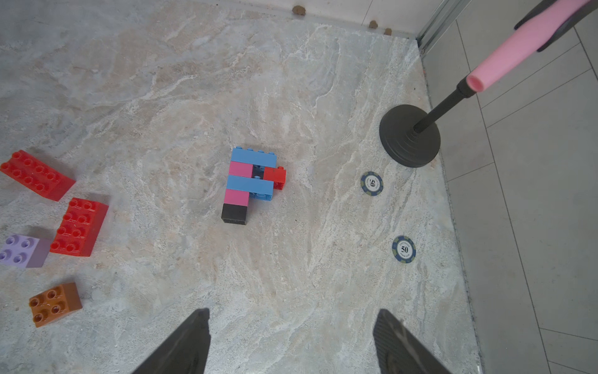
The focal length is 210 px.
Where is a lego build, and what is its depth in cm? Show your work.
Position in the image: (251, 184)
Endpoints: (226, 183), (272, 191)
Apparent size = √((272 - 226)² + (191 - 183)²) = 47 px
True size ≈ 6.4 cm
Distance = focal length · true size / apparent size = 210 · 6.4 / 47 = 28.6 cm
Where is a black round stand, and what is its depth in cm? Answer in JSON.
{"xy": [409, 136], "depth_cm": 37.1}
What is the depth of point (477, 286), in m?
0.373
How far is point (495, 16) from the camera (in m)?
0.364
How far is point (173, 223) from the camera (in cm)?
29.3
